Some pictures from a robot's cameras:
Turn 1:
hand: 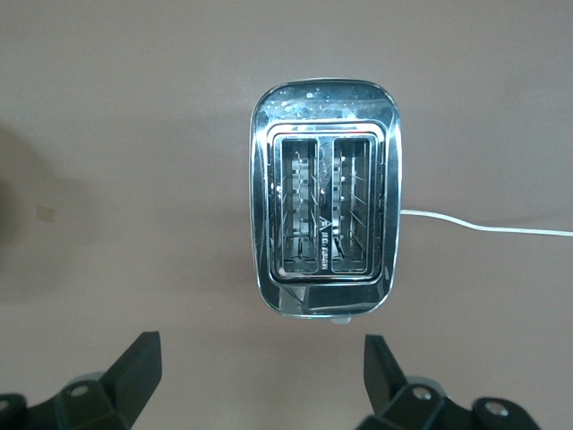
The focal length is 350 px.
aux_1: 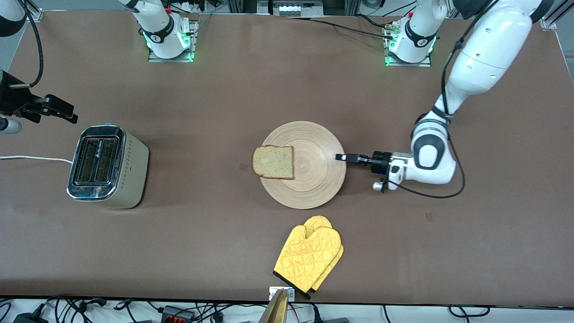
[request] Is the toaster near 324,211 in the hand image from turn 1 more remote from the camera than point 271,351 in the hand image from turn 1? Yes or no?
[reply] no
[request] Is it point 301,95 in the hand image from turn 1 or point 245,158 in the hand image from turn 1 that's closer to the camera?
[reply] point 301,95 in the hand image from turn 1
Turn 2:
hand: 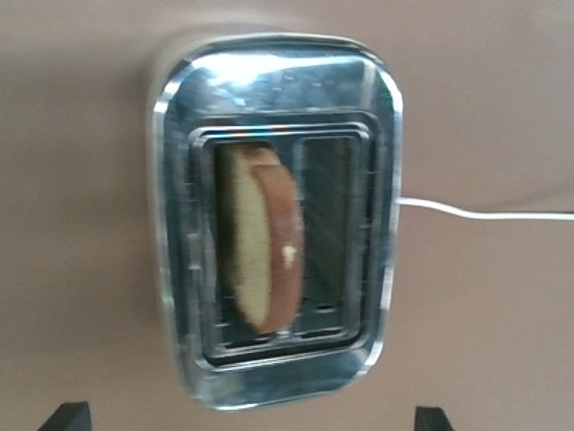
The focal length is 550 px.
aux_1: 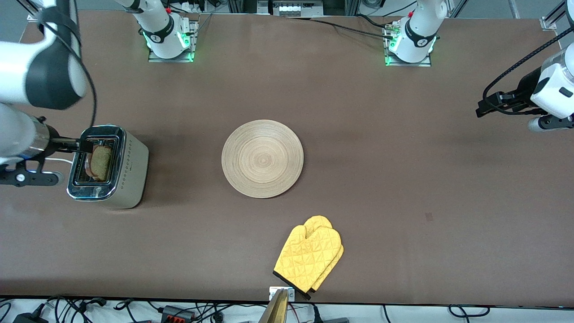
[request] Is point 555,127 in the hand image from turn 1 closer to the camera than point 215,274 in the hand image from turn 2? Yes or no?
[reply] no
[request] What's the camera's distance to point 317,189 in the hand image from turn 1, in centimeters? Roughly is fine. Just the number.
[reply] 36
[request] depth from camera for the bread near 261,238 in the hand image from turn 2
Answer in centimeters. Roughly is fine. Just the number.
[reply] 30
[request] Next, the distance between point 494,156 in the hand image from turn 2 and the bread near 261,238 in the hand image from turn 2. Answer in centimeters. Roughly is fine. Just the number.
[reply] 37
